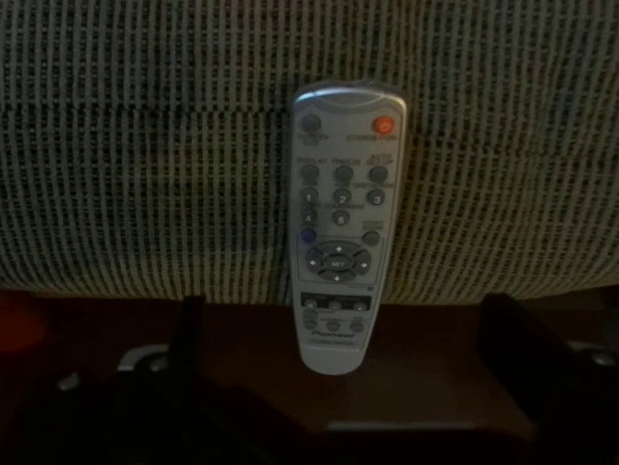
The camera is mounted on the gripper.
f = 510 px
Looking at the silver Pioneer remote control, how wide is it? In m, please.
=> 0.046 m
